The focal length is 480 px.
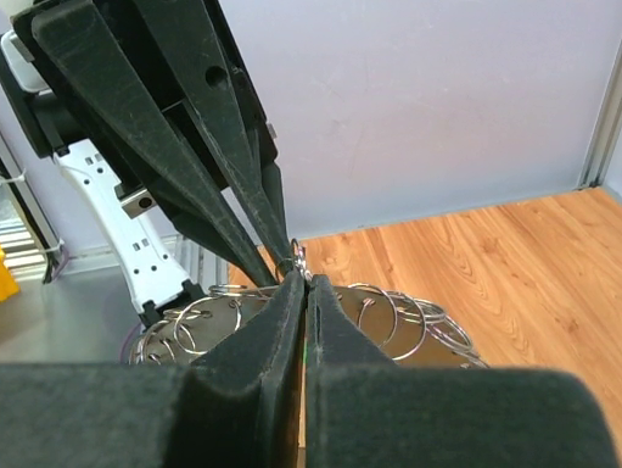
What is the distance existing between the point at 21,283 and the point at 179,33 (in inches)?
31.47

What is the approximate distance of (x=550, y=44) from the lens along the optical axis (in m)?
0.753

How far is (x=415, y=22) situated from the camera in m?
0.703

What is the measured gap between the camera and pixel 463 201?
3.023 ft

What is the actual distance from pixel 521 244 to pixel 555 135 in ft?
0.798

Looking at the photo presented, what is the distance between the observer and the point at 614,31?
0.754 metres

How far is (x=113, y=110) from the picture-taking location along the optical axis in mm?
162

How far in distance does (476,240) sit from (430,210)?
151 mm

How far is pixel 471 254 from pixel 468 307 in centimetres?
12.0

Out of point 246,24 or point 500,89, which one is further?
point 500,89

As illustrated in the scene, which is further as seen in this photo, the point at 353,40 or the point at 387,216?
the point at 387,216

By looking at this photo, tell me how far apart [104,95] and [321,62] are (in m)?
0.607

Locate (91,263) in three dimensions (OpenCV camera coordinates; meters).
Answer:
(-0.379, 0.051, 0.834)

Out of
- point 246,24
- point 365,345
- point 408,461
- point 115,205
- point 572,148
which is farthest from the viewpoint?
point 572,148

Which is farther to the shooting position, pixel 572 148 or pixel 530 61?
pixel 572 148

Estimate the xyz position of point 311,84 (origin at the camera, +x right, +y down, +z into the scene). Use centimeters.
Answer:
(0.1, -23.4, 73.9)

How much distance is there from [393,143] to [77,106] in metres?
0.693

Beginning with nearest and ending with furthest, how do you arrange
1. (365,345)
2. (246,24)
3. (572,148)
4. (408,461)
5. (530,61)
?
(408,461) < (365,345) < (246,24) < (530,61) < (572,148)

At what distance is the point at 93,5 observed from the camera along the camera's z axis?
0.502 ft

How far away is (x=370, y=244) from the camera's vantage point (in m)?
0.810

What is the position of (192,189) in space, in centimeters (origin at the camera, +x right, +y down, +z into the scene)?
(-4.1, -1.6, 16.8)

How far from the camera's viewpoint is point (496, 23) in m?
0.721

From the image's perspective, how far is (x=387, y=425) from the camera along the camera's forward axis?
0.031 m
